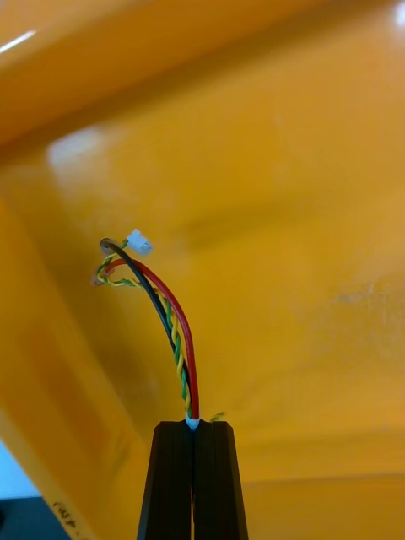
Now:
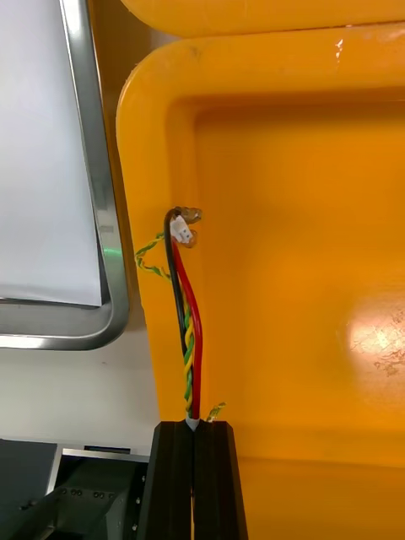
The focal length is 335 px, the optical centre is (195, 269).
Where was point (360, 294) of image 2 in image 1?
[222, 286]
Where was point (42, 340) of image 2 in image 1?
out of view
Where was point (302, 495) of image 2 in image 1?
[261, 524]
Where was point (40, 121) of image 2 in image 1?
out of view
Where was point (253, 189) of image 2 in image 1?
[66, 210]
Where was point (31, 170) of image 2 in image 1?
out of view
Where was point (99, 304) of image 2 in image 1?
out of view
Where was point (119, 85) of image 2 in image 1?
out of view
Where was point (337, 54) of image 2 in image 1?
out of view
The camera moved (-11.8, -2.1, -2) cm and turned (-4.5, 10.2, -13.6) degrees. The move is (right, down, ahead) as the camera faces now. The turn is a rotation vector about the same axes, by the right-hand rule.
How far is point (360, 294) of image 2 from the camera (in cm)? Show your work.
In image 1: (222, 286)
Lens distortion: small
Corrected for the turn = (222, 286) rotated by (4.5, -10.2, 13.6) degrees = (161, 259)
Shift in x = 161 - 360 = -199 px
Pixels from centre = 161 - 195 = -34 px
Depth = (focal length * move right - pixels from centre * move ahead) / shift = (335 * (-11.8) - (-34) * (-2)) / (-199) = (-3953 - 68) / (-199) = -4021 / (-199) = 20.2 cm
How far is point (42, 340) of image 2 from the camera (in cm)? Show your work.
In image 1: out of view, so can't triangulate
Estimated depth: about 20.0 cm
